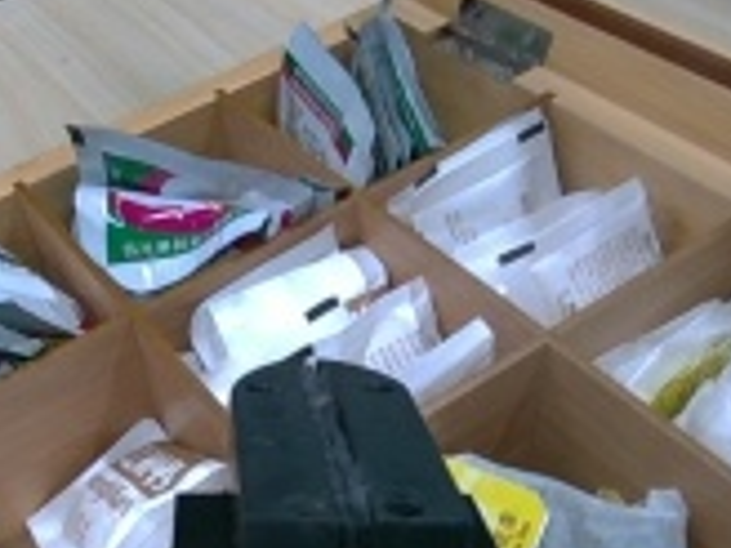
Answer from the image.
How much extra distance from the camera does pixel (20, 296) have compared with pixel (354, 541)? Report lengths in centimeters. Leave out the unit.
=> 15.2
Measure the straight-line distance from pixel (20, 296) to pixel (354, 541). Report lengths in centimeters. Leave out the unit.
=> 17.6
Does the camera see pixel (505, 6) at a greater distance than pixel (220, 198)?
=> yes
How far back from the lens is pixel (693, 184)? Report lengths in centimeters. Leave out the unit.
=> 26.5
Which lies at the greater depth: pixel (514, 305) or pixel (332, 6)?
=> pixel (332, 6)
